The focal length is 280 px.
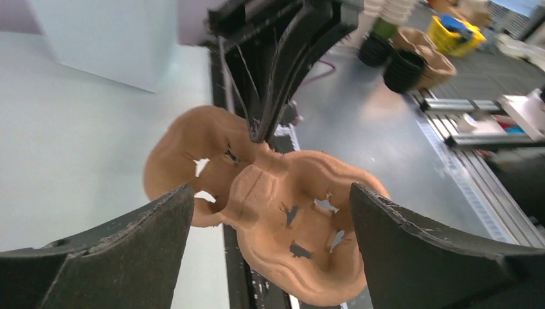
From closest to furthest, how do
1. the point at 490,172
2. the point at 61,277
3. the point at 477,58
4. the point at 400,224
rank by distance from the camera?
the point at 61,277, the point at 400,224, the point at 490,172, the point at 477,58

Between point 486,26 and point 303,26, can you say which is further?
point 486,26

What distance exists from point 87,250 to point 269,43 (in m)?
0.174

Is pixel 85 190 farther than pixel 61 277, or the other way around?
pixel 85 190

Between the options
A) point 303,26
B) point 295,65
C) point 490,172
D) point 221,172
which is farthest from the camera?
point 490,172

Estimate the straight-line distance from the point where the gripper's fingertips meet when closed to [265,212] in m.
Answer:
0.074

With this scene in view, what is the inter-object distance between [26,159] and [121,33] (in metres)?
0.253

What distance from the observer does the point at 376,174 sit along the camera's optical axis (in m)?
0.558

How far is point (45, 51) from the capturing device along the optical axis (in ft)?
1.865

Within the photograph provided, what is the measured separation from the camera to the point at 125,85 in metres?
0.559

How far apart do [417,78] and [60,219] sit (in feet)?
2.675

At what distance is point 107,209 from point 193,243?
136mm

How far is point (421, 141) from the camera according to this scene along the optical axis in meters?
0.651

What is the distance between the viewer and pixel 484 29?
3146mm

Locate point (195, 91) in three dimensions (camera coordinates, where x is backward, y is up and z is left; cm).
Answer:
(-59.1, 13.7, 16.8)

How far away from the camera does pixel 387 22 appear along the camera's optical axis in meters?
0.783

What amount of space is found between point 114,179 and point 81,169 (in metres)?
0.054

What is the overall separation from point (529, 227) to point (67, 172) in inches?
33.97

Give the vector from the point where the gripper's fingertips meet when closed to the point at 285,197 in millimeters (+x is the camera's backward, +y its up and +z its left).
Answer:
(-85, -18, -11)

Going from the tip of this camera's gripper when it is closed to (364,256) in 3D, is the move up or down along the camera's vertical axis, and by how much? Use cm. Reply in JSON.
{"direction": "down", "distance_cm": 2.8}

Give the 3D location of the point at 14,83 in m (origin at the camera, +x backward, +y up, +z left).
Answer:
(-0.503, 0.132, 0.476)

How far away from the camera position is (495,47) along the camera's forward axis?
127.61 inches

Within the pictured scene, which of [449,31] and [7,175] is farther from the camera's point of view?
[449,31]

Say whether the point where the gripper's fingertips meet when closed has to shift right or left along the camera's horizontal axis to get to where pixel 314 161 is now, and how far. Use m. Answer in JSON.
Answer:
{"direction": "right", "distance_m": 0.035}

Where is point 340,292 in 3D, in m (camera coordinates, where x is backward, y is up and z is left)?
(-0.188, -0.093, -0.046)

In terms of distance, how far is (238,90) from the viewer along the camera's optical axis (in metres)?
0.234

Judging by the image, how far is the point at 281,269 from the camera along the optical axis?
19.3 cm
